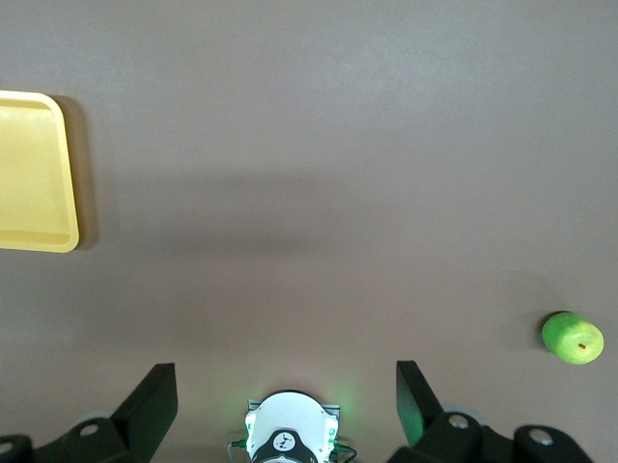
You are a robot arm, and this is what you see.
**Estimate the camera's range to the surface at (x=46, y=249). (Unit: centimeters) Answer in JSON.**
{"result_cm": 65.1}

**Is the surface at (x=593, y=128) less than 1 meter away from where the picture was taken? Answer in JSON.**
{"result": true}

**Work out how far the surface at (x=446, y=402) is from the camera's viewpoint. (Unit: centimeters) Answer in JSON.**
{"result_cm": 72.9}

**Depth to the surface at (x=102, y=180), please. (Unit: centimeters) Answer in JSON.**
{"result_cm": 63.7}

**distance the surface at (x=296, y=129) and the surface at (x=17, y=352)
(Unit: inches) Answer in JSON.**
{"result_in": 28.5}

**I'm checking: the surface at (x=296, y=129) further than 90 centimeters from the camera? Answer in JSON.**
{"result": false}

